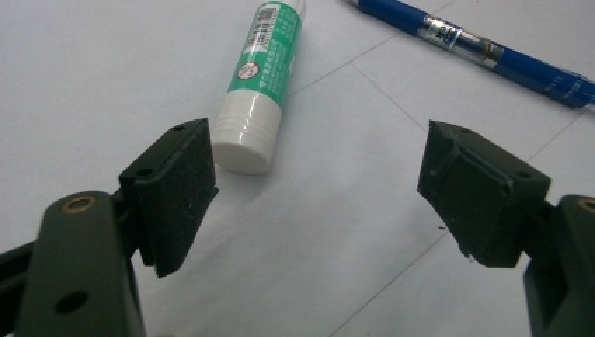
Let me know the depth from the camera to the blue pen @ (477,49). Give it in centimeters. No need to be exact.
15cm
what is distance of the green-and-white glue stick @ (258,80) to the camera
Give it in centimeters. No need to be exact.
12cm
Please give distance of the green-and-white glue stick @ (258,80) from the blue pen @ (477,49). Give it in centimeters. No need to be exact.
11cm
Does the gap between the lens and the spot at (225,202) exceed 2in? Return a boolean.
true
